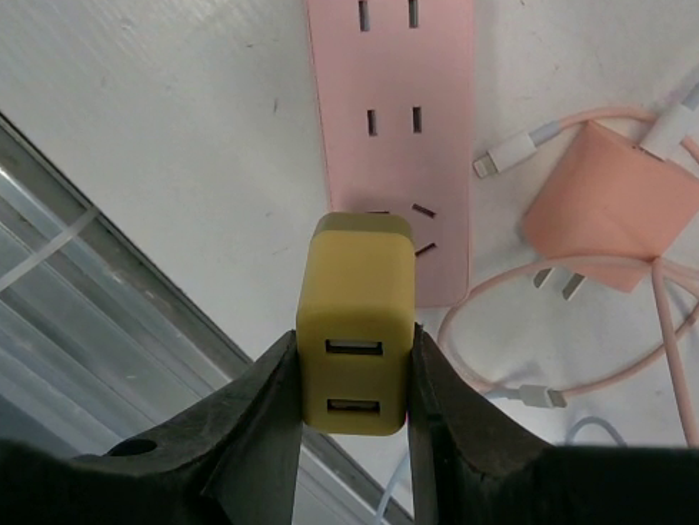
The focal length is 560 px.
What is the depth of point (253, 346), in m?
0.23
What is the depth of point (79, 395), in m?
0.25
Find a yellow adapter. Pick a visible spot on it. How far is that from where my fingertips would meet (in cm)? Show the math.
Where the fingertips would meet: at (355, 343), depth ≈ 14.9 cm
Yellow adapter: at (356, 308), depth ≈ 12.1 cm
Forward = object depth − fingertip depth = 12.1 − 14.9 = -2.8 cm
Right of the fingertips ≈ 0.1 cm
Down from the fingertips ≈ -1.1 cm
Total distance = √(forward² + right² + down²) = √((-2.8)² + 0.1² + (-1.1)²) = 3.0 cm
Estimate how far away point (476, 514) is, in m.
0.03
